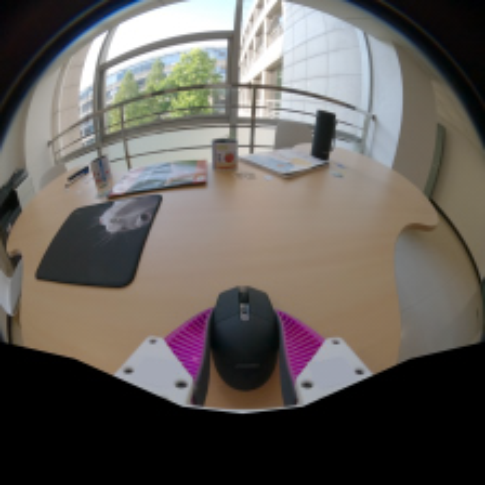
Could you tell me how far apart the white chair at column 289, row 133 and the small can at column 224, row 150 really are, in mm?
1078
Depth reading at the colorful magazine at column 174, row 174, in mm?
477
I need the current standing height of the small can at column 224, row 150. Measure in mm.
85
